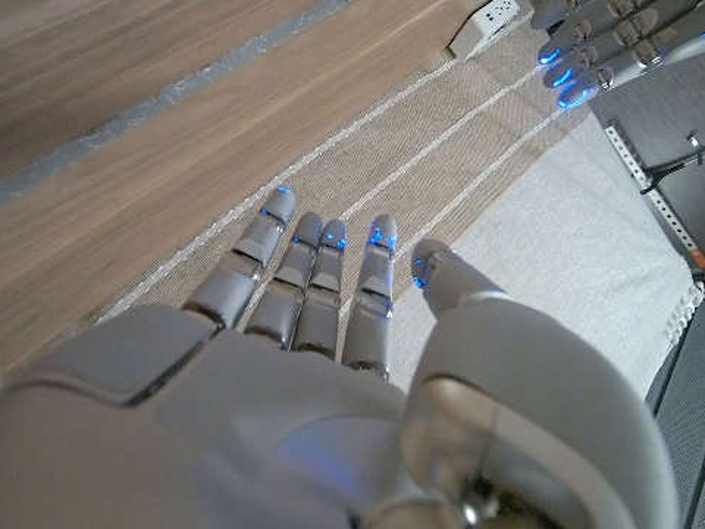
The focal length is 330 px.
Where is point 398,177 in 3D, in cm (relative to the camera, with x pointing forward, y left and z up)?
(60.9, -8.4, 14.7)

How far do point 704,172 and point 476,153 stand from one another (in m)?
1.661

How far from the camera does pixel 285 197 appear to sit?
16.8 centimetres

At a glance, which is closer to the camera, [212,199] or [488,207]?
[212,199]

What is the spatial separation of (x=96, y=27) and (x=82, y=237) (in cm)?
17.5

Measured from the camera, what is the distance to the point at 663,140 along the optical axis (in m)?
1.632

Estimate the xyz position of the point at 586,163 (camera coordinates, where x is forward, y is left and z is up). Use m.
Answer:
(0.812, -0.558, 0.221)

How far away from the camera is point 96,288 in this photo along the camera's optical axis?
0.358 metres

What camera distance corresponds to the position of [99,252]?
12.00 inches

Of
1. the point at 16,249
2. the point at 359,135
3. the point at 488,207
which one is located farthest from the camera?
the point at 488,207

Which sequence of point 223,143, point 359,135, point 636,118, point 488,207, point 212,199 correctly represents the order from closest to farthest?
point 223,143, point 212,199, point 359,135, point 488,207, point 636,118

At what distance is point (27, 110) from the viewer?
0.519 ft

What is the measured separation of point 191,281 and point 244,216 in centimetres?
11.5

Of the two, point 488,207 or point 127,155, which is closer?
point 127,155

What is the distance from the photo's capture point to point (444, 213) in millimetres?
632

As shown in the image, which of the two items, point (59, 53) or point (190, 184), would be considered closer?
point (59, 53)

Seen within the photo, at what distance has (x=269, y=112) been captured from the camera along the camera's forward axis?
34.3 cm

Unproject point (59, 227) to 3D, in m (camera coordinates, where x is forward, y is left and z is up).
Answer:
(0.238, 0.218, 0.026)

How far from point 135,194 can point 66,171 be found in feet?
0.245

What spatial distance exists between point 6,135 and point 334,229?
0.552ft

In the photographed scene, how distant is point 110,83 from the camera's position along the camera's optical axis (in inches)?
7.11

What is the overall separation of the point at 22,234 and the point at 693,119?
2.261 meters

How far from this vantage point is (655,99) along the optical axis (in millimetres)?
1583
